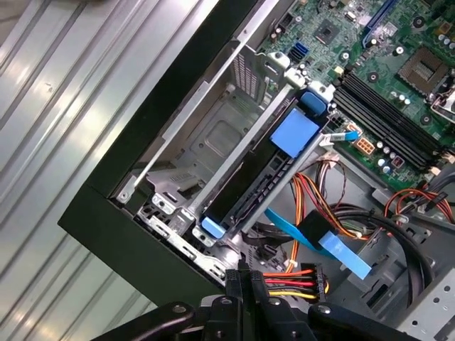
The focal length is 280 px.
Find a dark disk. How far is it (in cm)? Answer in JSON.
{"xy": [373, 76], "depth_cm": 30.8}
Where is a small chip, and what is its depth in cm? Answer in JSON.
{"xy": [328, 31], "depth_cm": 30.7}
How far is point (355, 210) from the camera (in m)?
0.284
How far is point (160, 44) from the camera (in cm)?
34.2
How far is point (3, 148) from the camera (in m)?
0.364
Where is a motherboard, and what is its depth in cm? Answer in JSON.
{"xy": [386, 51], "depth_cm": 30.6}
